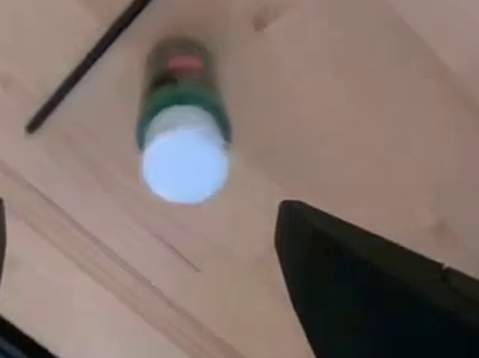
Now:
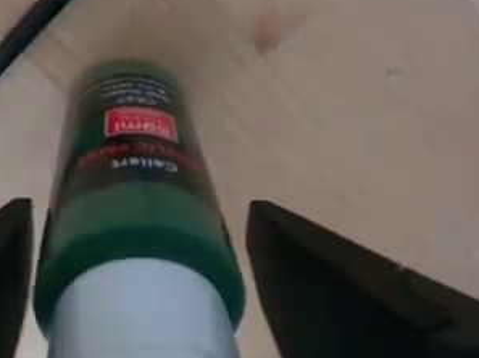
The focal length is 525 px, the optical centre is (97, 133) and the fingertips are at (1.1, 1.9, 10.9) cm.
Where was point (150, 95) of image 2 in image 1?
[192, 51]
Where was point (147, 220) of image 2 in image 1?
[186, 92]
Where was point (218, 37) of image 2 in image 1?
[232, 23]
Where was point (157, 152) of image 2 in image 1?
[193, 71]
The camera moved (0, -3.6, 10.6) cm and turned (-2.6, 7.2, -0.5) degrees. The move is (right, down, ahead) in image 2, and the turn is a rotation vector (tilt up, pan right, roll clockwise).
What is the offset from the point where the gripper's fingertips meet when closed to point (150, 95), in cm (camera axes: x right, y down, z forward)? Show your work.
Same point in image 1: (192, 51)
Lens distortion: small
With the camera's turn undone = (192, 51) rotated by (2.6, -7.2, 0.5) degrees = (126, 28)
Disparity in y = 28 - 95 = -67 px
Pixels from centre = 28 - 133 = -105 px
Depth = (focal length * move down - pixels from centre * move ahead) / disparity = (525 * (-3.6) - (-105) * 10.6) / (-67) = (-1890 - (-1113)) / (-67) = -777 / (-67) = 11.6 cm
Right of the camera = (x - centre x) * depth / focal length = (150 - 97) * 11.6 / 525 = 1.2 cm
Down from the camera = (y - centre y) * depth / focal length = (95 - 133) * 11.6 / 525 = -0.8 cm
From the fingertips = (right, down, depth) - fingertips = (1.2, -0.8, 11.6) - (1.1, 1.9, 10.9) = (0.1, -2.7, 0.7) cm
Between the fingers? no
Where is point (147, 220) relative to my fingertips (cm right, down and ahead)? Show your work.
Same point in image 1: (186, 92)
Lens distortion: small
With the camera's turn undone = (186, 92) rotated by (2.6, -7.2, 0.5) degrees = (120, 69)
Disparity in y = 69 - 220 = -151 px
Pixels from centre = 69 - 133 = -64 px
Depth = (focal length * move down - pixels from centre * move ahead) / disparity = (525 * (-3.6) - (-64) * 10.6) / (-151) = (-1890 - (-678.4)) / (-151) = -1211.6 / (-151) = 8.0 cm
Right of the camera = (x - centre x) * depth / focal length = (147 - 97) * 8.0 / 525 = 0.8 cm
Down from the camera = (y - centre y) * depth / focal length = (220 - 133) * 8.0 / 525 = 1.3 cm
From the fingertips = (right, down, depth) - fingertips = (0.8, 1.3, 8.0) - (1.1, 1.9, 10.9) = (-0.3, -0.6, -2.9) cm
Between the fingers? maybe
